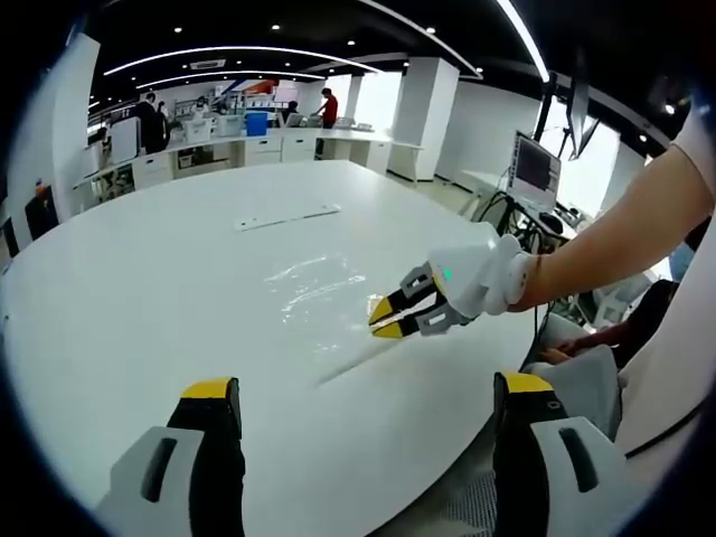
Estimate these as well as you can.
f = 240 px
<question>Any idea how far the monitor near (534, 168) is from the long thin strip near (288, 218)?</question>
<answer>874 millimetres.</answer>
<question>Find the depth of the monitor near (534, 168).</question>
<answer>665 millimetres.</answer>
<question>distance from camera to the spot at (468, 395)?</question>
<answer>261 millimetres.</answer>
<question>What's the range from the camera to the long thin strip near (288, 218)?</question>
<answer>566 millimetres.</answer>
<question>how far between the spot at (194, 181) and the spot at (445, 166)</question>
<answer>4843 millimetres.</answer>
